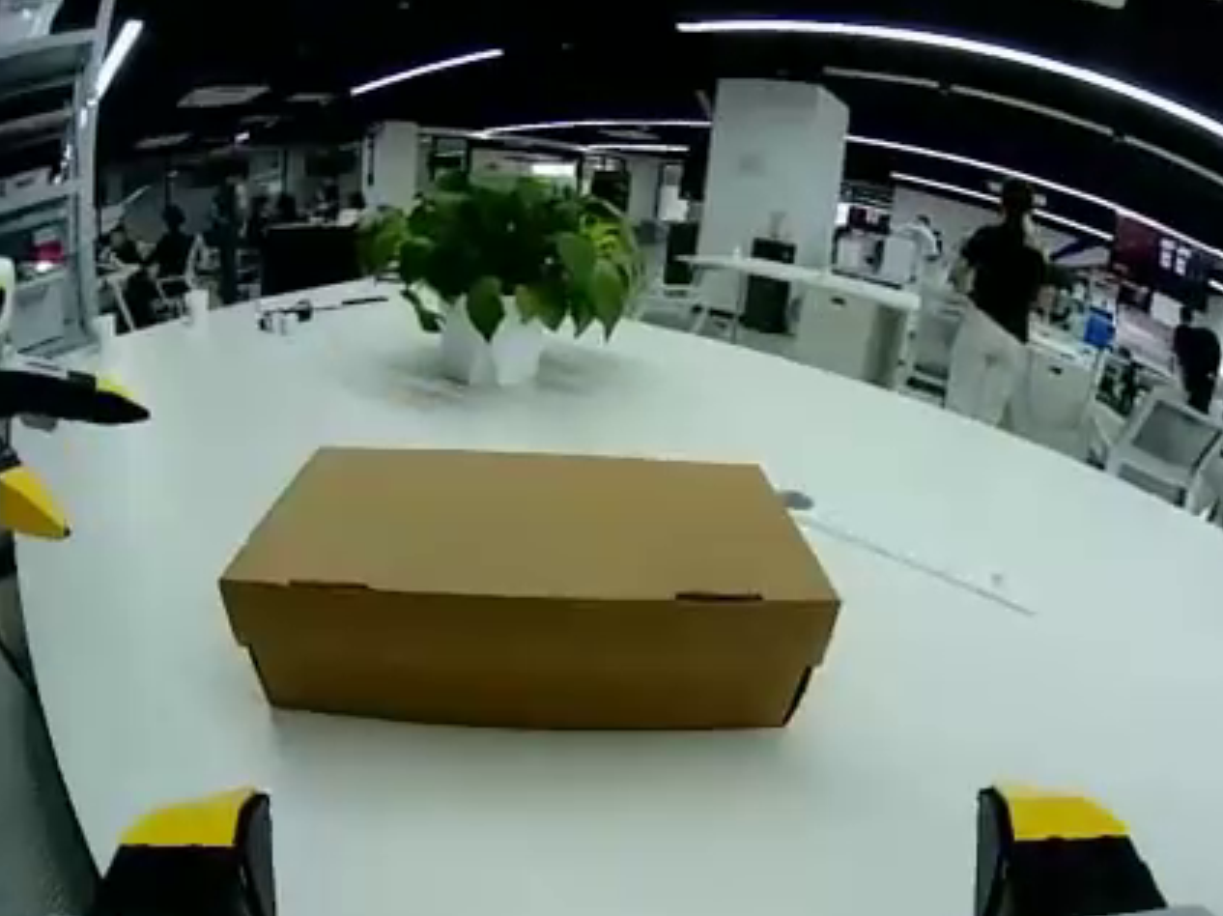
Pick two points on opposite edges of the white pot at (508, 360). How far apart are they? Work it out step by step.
Real size ≈ 14.0 cm
Opposite edges: (441, 340), (543, 340)
Size in pixels = 543 - 441 = 102 px
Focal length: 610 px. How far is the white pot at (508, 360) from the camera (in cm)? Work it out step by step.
Distance = focal length · real size / size in pixels = 610 · 14.0 / 102 = 83.7 cm
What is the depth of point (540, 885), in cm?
22.9
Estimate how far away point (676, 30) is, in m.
3.704
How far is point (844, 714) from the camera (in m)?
0.331
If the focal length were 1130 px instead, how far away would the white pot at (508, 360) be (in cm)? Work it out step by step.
Distance = focal length · real size / size in pixels = 1130 · 14.0 / 102 = 155.1 cm
